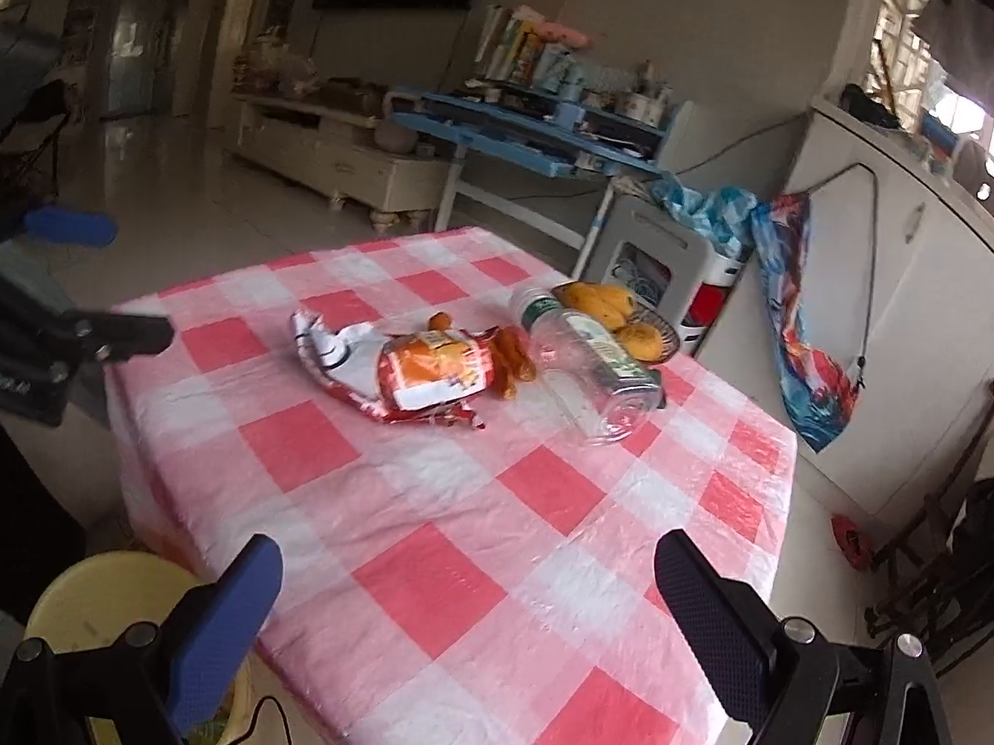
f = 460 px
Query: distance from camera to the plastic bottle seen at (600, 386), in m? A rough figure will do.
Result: ~0.31 metres.
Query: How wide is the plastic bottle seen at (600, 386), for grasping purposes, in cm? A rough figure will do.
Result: ~7 centimetres.
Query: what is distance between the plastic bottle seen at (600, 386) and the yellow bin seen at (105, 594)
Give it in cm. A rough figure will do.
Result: ~49 centimetres.
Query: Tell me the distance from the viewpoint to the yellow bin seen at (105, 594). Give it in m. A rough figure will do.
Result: ~0.31 metres.
